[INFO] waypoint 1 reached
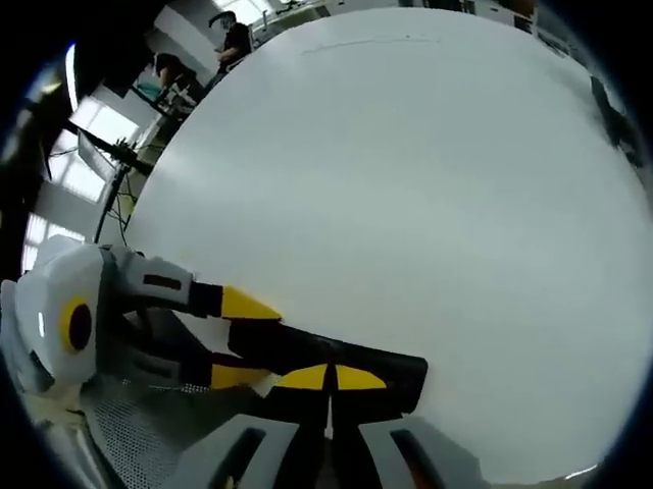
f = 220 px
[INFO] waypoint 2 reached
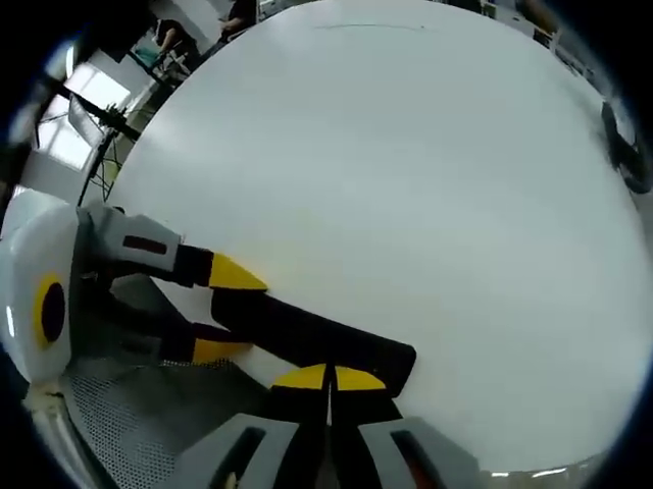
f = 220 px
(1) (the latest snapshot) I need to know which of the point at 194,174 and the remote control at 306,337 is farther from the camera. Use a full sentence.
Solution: Of the point at 194,174 and the remote control at 306,337, the one sitting further away is the point at 194,174.
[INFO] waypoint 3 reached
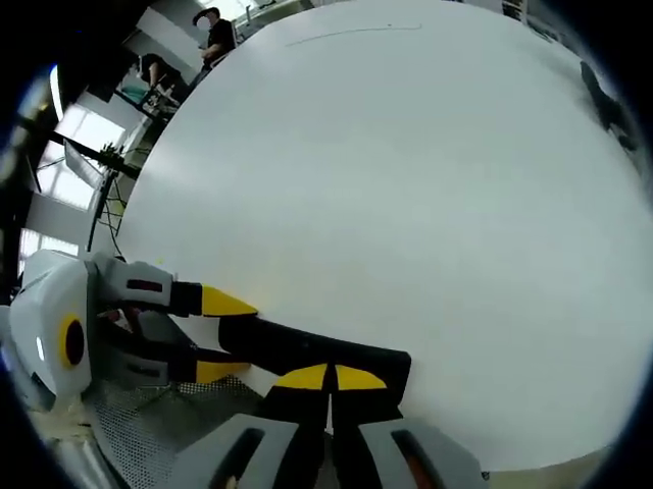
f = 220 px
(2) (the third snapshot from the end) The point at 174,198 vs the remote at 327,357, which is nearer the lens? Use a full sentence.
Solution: The point at 174,198 and the remote at 327,357 differ in depth, and the closer of them is the remote at 327,357.
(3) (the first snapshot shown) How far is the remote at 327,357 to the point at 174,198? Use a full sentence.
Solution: The actual distance between the remote at 327,357 and the point at 174,198 is close to 14.9 inches.
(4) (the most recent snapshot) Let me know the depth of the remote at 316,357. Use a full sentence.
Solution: Measured from the camera, the remote at 316,357 is 5.2 inches away.
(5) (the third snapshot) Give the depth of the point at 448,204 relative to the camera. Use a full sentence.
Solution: In camera coordinates, the point at 448,204 has a depth of 5.0 inches.
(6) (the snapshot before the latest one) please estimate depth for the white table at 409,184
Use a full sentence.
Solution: The white table at 409,184 is at a depth of 5.6 inches.
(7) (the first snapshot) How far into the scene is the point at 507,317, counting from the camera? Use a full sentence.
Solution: The camera sees the point at 507,317 at a depth of 4.1 inches.
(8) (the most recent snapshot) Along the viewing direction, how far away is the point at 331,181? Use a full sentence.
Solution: The estimated depth of the point at 331,181 from the camera is 6.5 inches.
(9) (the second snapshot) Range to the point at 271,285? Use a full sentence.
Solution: From the lens, the point at 271,285 is about 6.2 inches away.
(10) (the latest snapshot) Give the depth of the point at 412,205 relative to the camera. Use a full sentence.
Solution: Looking through the camera, the point at 412,205 is about 5.4 inches away.
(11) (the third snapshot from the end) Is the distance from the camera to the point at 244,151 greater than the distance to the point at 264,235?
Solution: Yes
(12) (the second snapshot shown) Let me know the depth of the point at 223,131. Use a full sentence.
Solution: The distance from the camera to the point at 223,131 is 8.6 inches.
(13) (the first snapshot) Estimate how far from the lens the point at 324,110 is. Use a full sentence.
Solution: The distance from the camera to the point at 324,110 is 8.4 inches.
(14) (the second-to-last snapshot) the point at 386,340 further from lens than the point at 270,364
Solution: No
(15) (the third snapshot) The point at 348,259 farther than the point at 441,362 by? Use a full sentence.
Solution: The point at 348,259 is farther from the camera than the point at 441,362 by 1.4 inches.
